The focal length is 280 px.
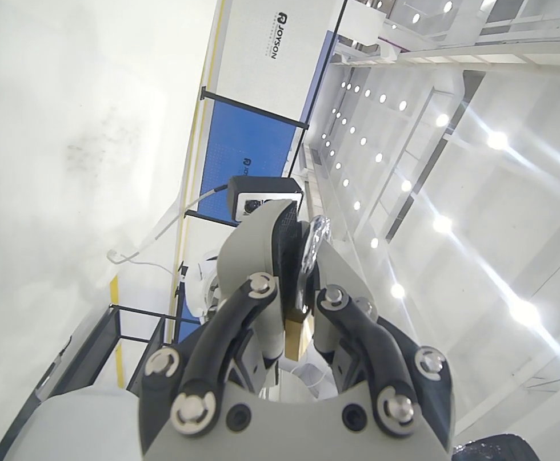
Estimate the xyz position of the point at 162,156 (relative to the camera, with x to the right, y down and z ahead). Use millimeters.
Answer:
(-201, -128, 480)

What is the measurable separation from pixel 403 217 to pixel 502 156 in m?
3.212

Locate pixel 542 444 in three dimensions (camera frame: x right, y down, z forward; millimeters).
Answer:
(4523, 3747, 3963)

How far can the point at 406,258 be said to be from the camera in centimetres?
777.4

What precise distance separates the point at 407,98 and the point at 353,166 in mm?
2976

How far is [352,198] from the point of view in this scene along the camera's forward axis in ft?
33.003

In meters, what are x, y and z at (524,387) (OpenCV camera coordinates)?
(4.522, 2.935, 4.461)

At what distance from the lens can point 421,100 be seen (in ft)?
25.957

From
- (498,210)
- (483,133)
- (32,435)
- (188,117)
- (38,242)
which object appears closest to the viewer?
(38,242)

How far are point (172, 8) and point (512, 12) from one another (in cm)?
875.1

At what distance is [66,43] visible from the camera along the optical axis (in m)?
0.201

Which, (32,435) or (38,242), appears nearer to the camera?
(38,242)

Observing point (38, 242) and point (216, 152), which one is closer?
point (38, 242)

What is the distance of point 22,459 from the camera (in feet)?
1.149

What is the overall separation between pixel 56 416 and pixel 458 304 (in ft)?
24.252

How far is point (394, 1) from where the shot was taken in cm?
921.0

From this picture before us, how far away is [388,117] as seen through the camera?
29.875 feet

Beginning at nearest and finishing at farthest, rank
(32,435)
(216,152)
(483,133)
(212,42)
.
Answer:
1. (32,435)
2. (212,42)
3. (216,152)
4. (483,133)

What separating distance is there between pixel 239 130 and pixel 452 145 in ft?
20.843

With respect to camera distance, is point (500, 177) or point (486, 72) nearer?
point (500, 177)

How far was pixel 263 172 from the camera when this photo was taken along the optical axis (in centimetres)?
341.4

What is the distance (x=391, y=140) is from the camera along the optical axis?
8.866 meters

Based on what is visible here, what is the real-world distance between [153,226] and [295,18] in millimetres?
2817
